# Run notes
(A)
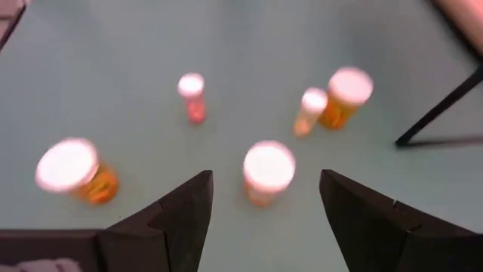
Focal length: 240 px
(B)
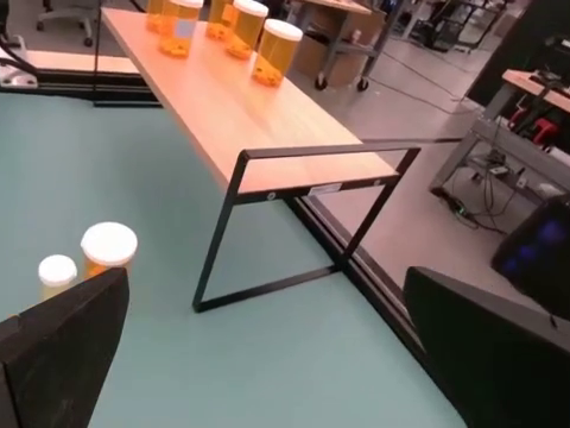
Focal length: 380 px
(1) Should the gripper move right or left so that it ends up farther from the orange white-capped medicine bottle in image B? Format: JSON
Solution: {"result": "right"}
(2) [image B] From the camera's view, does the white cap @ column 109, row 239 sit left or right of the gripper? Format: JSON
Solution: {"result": "left"}
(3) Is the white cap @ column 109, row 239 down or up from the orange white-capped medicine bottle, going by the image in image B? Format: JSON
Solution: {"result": "down"}
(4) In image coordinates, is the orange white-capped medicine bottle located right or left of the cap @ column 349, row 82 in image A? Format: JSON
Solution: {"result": "left"}
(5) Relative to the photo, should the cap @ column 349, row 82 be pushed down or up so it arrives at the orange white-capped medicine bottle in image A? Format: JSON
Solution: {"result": "down"}
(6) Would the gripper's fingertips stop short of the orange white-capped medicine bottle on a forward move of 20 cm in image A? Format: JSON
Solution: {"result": false}
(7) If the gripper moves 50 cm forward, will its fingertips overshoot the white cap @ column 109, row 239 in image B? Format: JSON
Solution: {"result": true}
